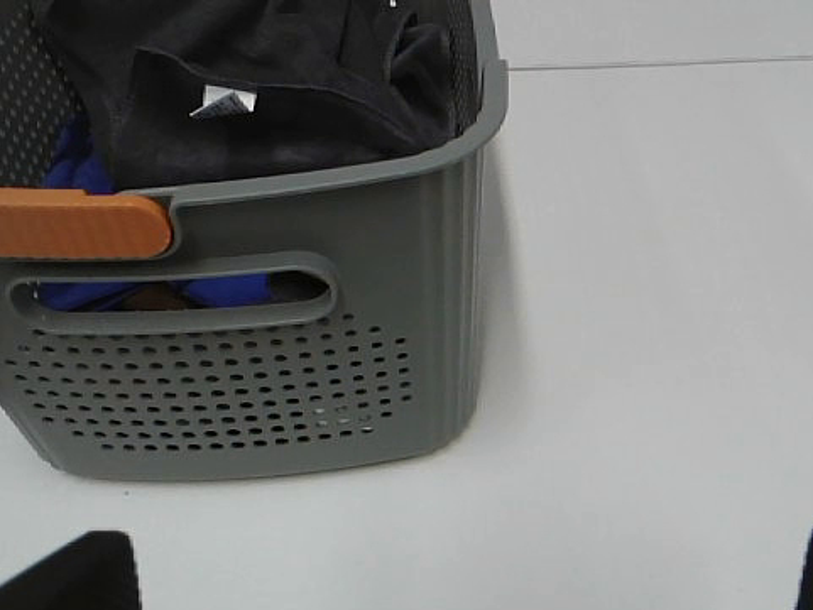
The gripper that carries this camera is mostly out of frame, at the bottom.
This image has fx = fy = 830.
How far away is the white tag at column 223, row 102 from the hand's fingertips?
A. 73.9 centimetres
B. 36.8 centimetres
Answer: B
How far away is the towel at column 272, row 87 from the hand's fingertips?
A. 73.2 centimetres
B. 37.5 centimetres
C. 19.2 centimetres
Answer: B
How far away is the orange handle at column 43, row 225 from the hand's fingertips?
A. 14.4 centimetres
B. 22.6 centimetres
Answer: B
